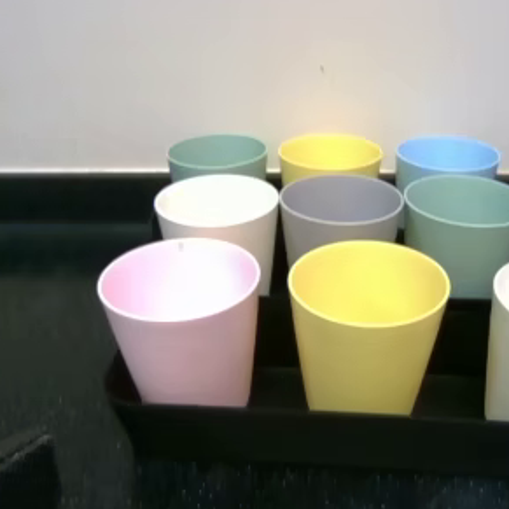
1. Let's figure out how wide the pink cup at (x=175, y=289) is.
6.9 centimeters.
2. Which one is closer to the lens, the grey cup at (x=341, y=207) or the yellow cup at (x=369, y=285), in this image?
The yellow cup.
3. Estimate the camera's range to the pink cup at (x=175, y=289).
31.3 centimeters.
